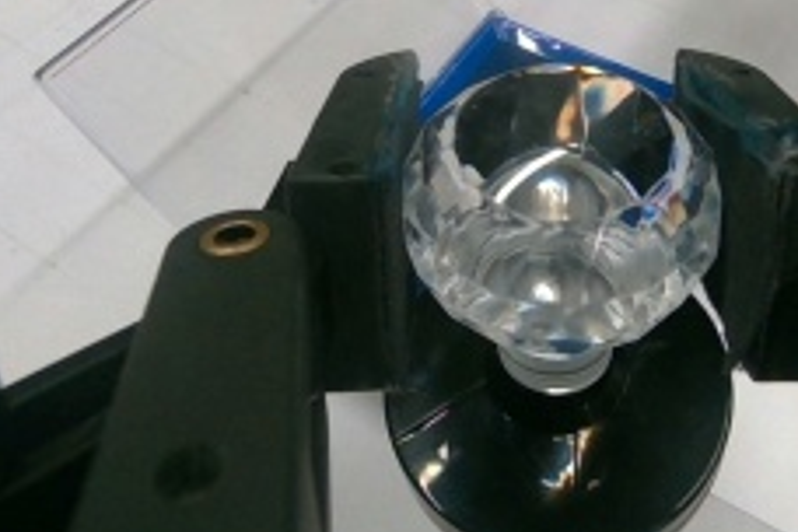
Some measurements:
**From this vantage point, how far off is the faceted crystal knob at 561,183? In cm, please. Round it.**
approximately 9 centimeters

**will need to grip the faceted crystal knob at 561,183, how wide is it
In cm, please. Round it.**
approximately 4 centimeters

